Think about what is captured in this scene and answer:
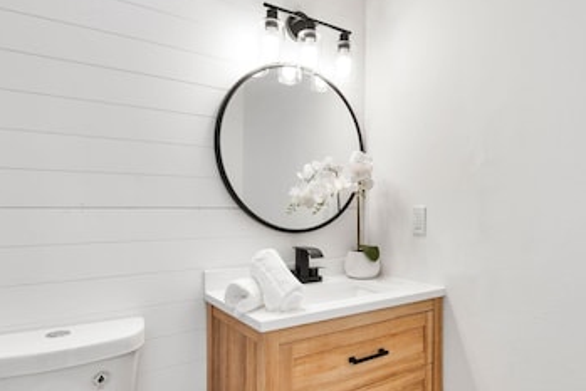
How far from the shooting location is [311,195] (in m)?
1.67

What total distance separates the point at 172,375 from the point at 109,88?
97 centimetres

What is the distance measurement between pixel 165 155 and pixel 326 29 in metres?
0.90

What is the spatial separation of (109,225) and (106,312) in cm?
28

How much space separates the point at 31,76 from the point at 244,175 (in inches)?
27.1

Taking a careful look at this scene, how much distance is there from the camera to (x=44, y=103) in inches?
53.9

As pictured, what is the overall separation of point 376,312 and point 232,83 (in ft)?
3.28

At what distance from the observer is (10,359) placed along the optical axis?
1117 millimetres

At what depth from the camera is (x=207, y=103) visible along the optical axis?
5.28 ft

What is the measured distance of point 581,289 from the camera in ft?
3.55

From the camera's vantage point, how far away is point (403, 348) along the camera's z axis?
1.42 m

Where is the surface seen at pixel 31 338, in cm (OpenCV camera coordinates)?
(-70, 40, 124)

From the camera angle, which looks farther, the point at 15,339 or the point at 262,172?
the point at 262,172

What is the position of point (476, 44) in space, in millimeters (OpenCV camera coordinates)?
(648, -525, 1447)

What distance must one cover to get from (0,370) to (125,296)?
377mm

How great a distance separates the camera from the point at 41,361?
1141 millimetres

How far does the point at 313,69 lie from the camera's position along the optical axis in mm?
1824

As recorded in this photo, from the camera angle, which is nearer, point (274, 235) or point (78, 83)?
point (78, 83)

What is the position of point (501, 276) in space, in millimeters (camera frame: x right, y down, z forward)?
(695, 267, 1308)

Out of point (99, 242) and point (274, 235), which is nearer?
point (99, 242)

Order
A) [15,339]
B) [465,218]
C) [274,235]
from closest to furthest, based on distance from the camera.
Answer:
[15,339] < [465,218] < [274,235]

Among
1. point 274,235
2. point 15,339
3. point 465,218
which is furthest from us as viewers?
point 274,235

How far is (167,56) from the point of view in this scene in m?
1.55
